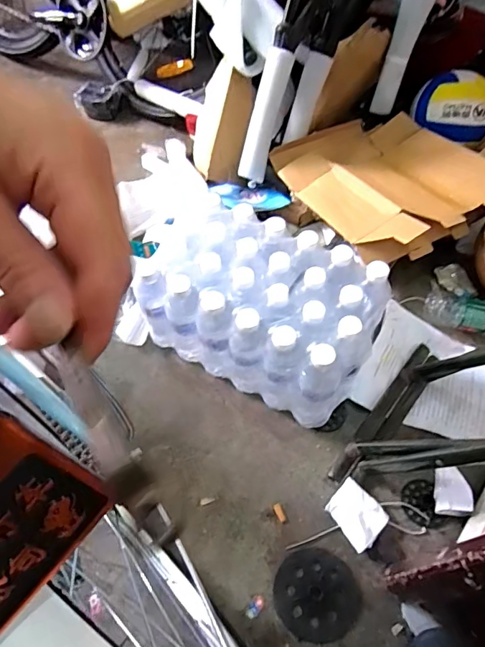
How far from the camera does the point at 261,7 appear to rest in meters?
0.938

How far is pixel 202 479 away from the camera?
0.764m

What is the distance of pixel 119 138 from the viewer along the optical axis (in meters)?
1.235

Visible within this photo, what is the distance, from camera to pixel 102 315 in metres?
0.173

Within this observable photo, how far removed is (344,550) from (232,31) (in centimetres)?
102.6

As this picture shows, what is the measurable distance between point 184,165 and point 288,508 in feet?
2.578

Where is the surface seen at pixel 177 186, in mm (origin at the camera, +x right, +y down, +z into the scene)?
(-145, -306, 1048)

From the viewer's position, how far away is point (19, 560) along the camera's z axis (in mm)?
147

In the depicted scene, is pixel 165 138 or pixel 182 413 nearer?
pixel 182 413

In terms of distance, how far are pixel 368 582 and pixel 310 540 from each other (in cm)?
10.0

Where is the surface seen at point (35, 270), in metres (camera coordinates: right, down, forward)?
(-0.076, -0.019, 0.170)

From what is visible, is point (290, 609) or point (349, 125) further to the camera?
point (349, 125)

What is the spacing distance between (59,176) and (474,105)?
116.1 centimetres

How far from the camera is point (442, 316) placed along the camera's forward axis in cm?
92.8

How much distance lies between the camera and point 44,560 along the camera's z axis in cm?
15.5

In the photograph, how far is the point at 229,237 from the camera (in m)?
0.766

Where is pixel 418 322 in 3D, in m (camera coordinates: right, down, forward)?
(0.340, -0.001, 0.887)

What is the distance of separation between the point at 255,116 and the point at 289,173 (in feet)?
0.453

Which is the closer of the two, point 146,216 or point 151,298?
point 151,298

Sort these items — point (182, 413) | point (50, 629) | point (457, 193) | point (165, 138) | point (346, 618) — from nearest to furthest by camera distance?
point (50, 629) < point (346, 618) < point (182, 413) < point (457, 193) < point (165, 138)

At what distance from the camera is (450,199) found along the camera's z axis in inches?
36.30

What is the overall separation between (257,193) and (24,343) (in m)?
0.940

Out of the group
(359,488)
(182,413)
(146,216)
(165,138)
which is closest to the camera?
(359,488)
